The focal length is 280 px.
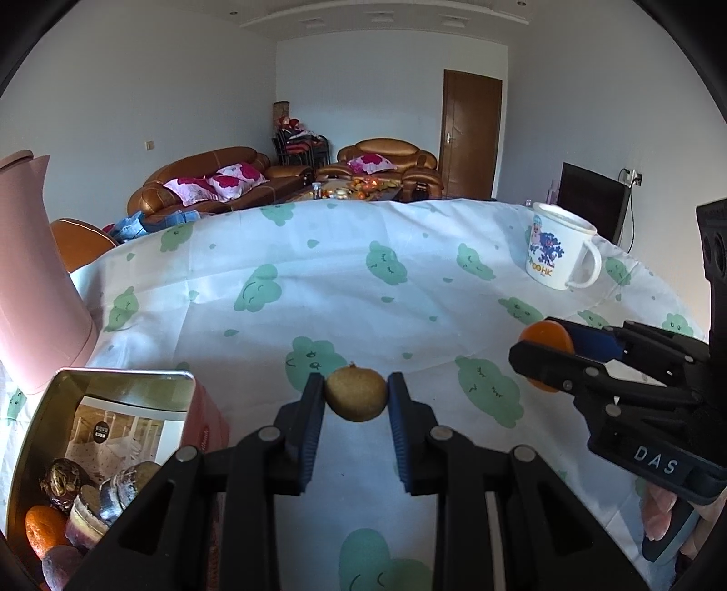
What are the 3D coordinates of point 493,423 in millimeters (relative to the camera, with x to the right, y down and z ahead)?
(91, 74, 157)

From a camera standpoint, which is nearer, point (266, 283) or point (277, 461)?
point (277, 461)

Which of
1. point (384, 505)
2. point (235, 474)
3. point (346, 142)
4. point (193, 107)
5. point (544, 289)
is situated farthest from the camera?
point (346, 142)

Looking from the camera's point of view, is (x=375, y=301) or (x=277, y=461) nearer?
(x=277, y=461)

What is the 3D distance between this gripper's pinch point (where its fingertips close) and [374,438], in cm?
4.9

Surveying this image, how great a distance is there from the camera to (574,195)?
1270 mm

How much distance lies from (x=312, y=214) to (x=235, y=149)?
3321mm

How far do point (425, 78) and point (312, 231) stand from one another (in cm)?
427.7

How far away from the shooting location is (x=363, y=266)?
318 mm

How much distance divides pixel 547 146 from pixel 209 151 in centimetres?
373.0

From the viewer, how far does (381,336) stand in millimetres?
228

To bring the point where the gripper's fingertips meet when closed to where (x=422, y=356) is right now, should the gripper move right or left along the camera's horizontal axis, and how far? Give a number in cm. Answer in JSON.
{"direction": "right", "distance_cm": 5.2}

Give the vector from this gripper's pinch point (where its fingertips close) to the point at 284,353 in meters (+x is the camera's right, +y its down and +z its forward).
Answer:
(-0.055, -0.002, 0.079)

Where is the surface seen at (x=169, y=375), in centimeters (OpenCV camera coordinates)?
(-10.6, 3.6, 12.9)

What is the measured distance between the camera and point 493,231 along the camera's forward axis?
0.361 meters

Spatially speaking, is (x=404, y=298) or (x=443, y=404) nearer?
(x=443, y=404)

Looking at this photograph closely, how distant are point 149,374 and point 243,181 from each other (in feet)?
9.107

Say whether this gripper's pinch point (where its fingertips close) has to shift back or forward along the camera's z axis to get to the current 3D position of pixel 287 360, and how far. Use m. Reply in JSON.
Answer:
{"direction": "forward", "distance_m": 0.071}

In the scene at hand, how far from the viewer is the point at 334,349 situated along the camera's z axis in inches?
8.46

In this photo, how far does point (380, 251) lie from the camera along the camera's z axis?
33.0 cm

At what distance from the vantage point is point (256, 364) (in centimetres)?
19.8

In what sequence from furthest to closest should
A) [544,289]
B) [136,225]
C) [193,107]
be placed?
1. [193,107]
2. [136,225]
3. [544,289]

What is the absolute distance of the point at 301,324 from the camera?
0.239 m

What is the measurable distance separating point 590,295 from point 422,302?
0.268 metres

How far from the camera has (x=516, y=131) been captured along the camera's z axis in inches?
103.71

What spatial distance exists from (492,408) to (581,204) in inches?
71.28

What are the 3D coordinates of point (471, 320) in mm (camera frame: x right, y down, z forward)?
(109, 9, 246)
